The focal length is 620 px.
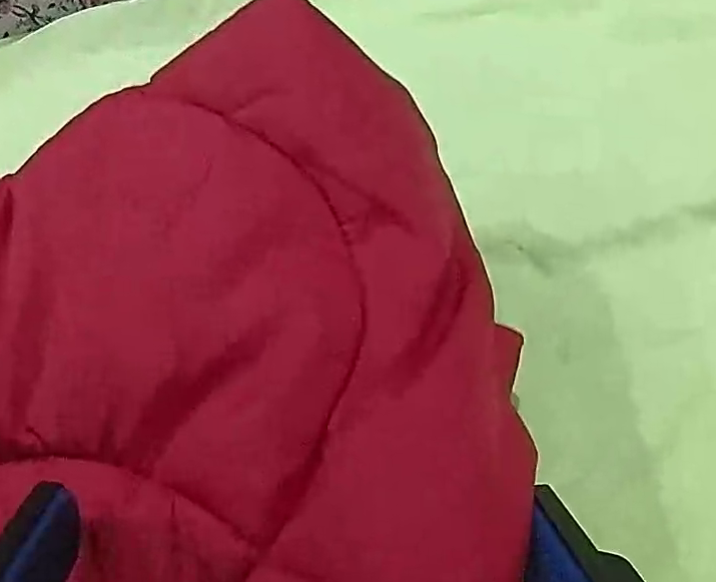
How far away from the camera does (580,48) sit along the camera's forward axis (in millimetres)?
312

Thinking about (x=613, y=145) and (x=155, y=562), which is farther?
(x=613, y=145)

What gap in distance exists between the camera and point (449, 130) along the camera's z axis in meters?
0.300

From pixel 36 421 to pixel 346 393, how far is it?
7.1 cm

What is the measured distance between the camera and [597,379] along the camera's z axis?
20.4 cm

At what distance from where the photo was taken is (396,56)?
34.3 centimetres

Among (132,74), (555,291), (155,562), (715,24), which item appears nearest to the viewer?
(155,562)

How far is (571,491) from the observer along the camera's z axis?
18.1 centimetres

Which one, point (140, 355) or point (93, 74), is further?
point (93, 74)

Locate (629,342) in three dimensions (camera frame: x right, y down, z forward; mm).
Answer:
(99, 17, 209)

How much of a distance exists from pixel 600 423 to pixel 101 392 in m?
0.156

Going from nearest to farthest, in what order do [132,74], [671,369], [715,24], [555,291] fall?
[671,369] → [555,291] → [715,24] → [132,74]

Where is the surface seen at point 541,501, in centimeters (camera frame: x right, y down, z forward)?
(3.6, 4.0, 11.1)

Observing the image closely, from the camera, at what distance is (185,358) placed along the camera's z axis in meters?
0.127

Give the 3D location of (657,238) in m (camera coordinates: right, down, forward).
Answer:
(0.123, -0.022, 0.231)

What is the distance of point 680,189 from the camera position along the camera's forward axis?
242 mm

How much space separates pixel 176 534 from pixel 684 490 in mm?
153

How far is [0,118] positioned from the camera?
396 millimetres

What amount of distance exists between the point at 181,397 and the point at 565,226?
18.1 centimetres

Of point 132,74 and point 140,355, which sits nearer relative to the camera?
point 140,355

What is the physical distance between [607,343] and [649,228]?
5.9 centimetres

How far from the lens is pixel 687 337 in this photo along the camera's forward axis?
0.666 feet

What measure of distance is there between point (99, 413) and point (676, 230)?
0.223m
